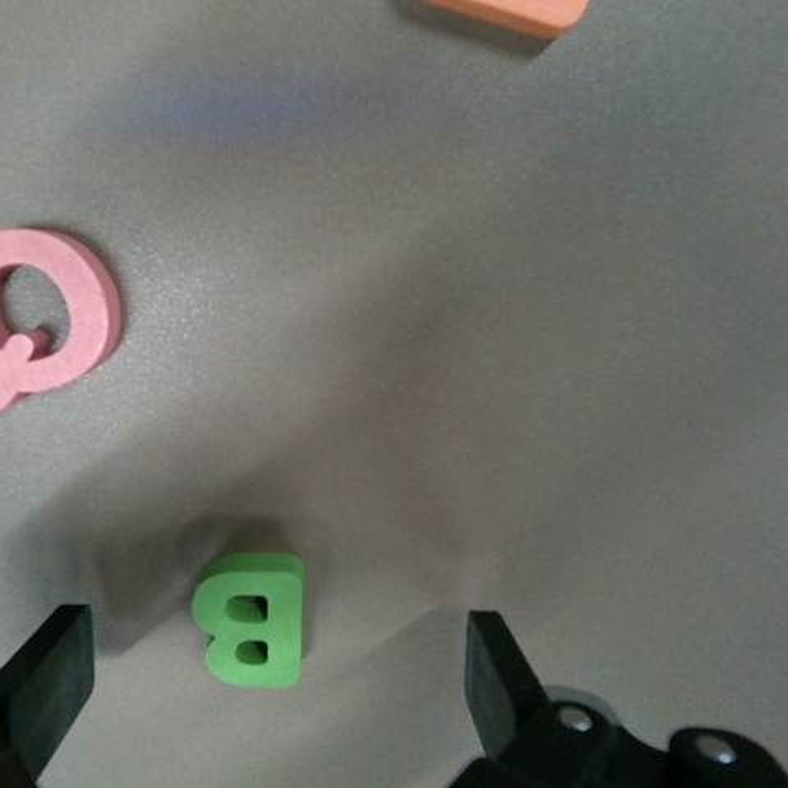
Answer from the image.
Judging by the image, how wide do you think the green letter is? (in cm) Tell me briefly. It measures about 2.4 cm.
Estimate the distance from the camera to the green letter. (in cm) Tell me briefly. The green letter sits about 15.0 cm away.
